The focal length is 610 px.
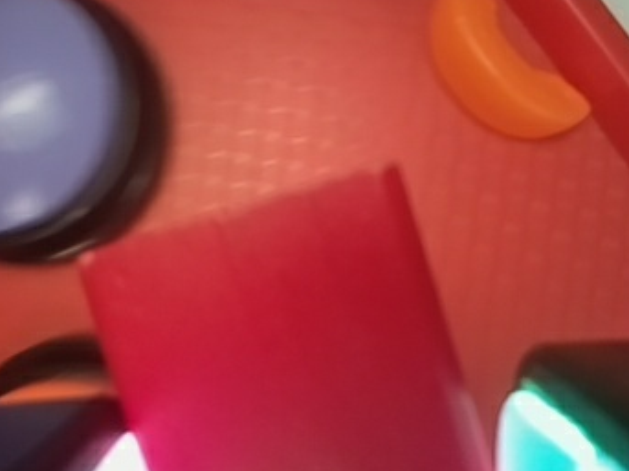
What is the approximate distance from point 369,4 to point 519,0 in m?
0.047

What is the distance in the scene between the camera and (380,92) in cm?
18.6

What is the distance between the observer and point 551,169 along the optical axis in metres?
0.186

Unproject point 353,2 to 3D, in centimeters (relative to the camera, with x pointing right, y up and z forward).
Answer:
(1.2, 7.3, 18.7)

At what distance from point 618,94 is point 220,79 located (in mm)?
121

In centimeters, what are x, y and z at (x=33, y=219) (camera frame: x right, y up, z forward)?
(-7.1, 0.4, 15.4)

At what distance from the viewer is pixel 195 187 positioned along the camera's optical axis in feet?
0.607

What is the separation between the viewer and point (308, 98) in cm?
18.6

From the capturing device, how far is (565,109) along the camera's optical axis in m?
0.174

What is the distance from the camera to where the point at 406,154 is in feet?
0.609

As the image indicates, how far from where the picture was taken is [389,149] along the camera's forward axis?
7.31 inches

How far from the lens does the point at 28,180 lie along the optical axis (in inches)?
5.99

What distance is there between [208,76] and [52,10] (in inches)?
1.92

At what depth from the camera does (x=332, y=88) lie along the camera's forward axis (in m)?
0.186

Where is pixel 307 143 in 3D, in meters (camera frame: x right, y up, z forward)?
(-0.002, 0.028, 0.185)

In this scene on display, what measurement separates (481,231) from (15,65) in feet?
0.454

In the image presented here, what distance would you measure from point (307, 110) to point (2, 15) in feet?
0.285

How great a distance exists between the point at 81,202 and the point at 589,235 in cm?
15.0
